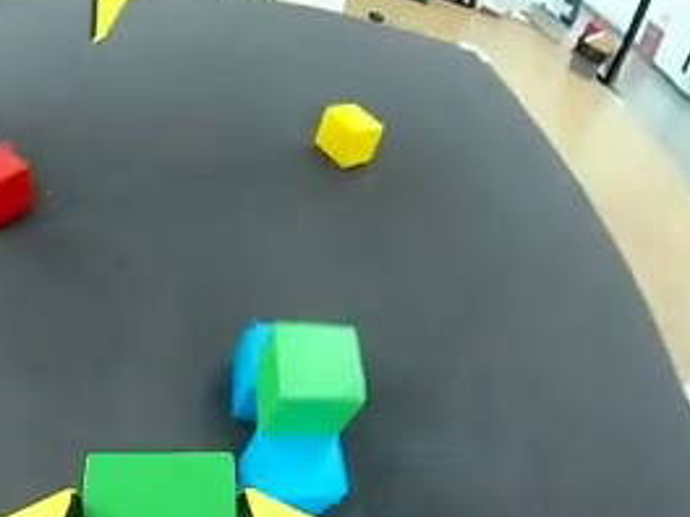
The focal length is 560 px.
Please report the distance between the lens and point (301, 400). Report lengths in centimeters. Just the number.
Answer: 17.3
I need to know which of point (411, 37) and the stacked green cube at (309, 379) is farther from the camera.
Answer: point (411, 37)
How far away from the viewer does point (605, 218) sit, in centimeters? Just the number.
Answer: 227.3
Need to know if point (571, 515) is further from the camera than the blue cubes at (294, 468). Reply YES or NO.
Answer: YES
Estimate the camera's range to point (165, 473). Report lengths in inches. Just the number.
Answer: 3.7
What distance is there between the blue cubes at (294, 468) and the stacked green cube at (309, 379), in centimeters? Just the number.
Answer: 3.4
